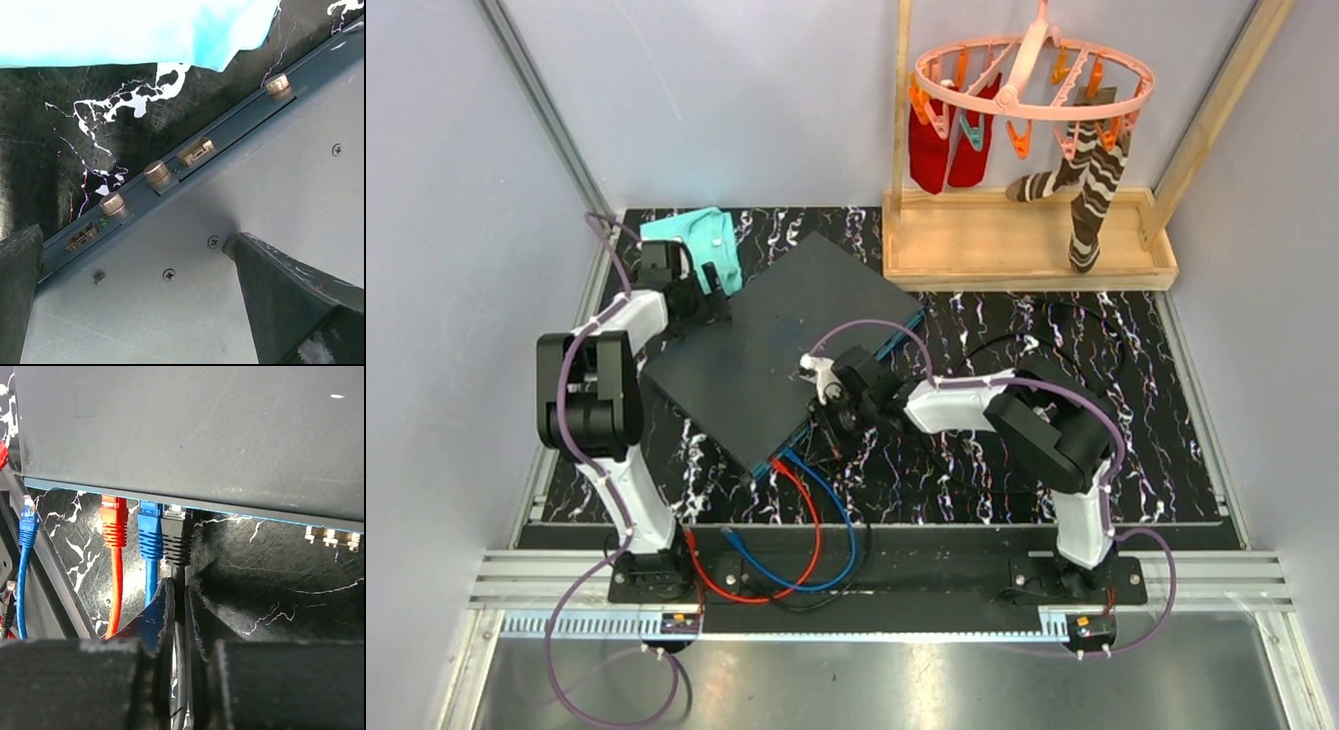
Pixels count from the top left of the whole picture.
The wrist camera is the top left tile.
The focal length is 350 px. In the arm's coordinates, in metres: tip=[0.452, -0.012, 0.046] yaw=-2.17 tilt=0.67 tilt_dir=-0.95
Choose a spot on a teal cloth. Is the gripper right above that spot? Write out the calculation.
Teal cloth: pixel (65, 17)
Going straight down, the gripper lands at: (142, 241)
Error right in the image ≈ -0.029 m
Error up in the image ≈ 0.085 m
Image right, in the arm's axes = (cos(yaw), sin(yaw)) = (cos(-2.17), sin(-2.17)) = (-0.564, -0.826)
Image up, in the arm's axes = (-sin(yaw), cos(yaw)) = (0.826, -0.564)
Move = error right × image right + error up × image up = -0.029 × (-0.564, -0.826) + 0.085 × (0.826, -0.564) = (0.087, -0.024) m
New position = tip + move = (0.452, -0.012) + (0.087, -0.024) = (0.539, -0.036) m
Length of the move = √(0.087² + (-0.024)²) = 0.090 m
Lined up (within 0.02 m)? 0.090 ≥ 0.02, so no
